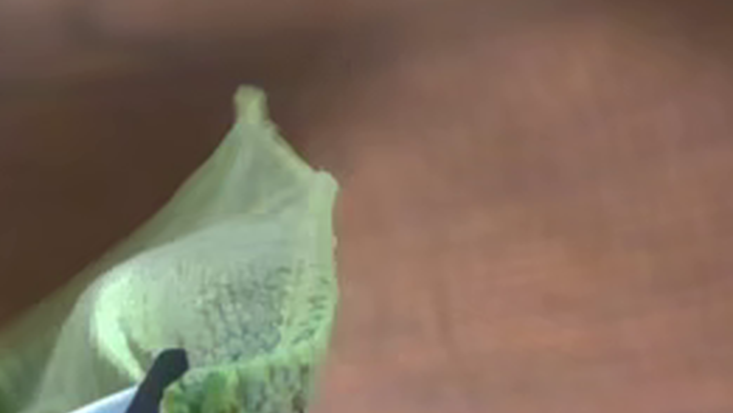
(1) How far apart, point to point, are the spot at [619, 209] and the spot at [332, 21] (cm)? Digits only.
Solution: 12.4
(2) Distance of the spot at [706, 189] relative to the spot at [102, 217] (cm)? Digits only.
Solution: 21.9
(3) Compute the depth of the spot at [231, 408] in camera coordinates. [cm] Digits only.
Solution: 7.4
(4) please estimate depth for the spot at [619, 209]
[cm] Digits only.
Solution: 33.3
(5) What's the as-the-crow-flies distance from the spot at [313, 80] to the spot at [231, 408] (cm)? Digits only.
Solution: 28.7
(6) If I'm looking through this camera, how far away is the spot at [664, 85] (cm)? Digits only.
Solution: 33.8
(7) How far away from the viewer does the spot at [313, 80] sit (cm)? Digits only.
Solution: 35.4
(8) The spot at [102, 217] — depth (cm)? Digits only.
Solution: 35.5
